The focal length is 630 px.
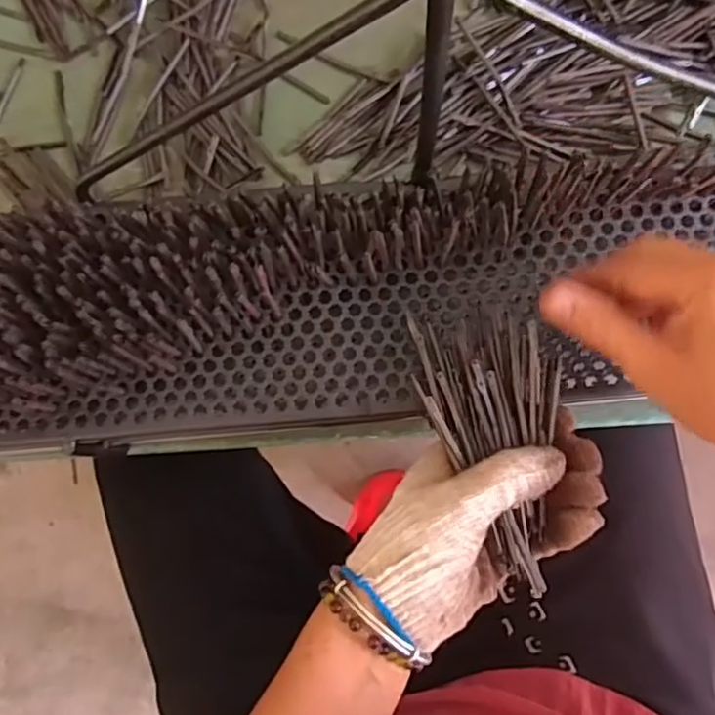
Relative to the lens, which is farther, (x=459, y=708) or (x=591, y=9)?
(x=591, y=9)

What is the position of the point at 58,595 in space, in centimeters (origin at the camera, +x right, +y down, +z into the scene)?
(-49.4, 39.2, 103.8)

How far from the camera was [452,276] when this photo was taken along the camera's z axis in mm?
377

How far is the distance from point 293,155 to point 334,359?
0.189 m

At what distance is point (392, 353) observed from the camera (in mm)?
369

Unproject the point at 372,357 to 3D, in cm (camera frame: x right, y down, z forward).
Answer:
(0.9, 0.0, 36.7)

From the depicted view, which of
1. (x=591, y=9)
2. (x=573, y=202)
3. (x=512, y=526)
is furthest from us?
(x=591, y=9)

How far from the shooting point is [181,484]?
544 millimetres

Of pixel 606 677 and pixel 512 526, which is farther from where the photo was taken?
pixel 606 677

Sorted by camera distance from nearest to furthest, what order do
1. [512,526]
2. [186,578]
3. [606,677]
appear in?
[512,526] → [606,677] → [186,578]

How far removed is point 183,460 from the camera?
21.50 inches

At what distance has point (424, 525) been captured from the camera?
30.4cm

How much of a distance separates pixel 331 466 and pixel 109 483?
19.88 inches

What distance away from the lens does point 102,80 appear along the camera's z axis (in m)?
0.494

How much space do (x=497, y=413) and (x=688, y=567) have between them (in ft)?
0.824

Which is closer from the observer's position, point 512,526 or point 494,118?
point 512,526

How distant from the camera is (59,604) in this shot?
1034 millimetres

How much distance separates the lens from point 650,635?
1.409ft

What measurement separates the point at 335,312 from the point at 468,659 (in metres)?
0.261

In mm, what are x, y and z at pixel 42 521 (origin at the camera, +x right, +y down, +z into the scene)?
(-525, 272, 1049)

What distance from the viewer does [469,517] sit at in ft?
0.979

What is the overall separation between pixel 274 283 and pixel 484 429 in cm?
14.9

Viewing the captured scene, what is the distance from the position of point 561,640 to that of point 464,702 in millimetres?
91
